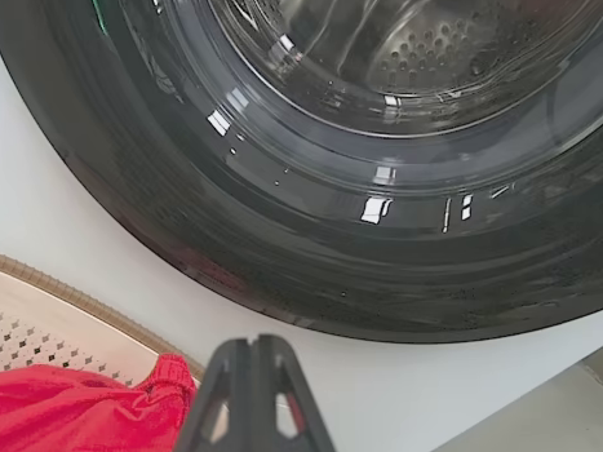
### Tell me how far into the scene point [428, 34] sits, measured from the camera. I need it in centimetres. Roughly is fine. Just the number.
37

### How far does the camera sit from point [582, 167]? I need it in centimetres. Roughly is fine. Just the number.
36

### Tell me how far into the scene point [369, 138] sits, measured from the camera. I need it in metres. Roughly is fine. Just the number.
0.40

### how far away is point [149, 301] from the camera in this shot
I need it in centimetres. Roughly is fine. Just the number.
47

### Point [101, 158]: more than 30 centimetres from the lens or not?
Yep

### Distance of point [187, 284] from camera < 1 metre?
Yep

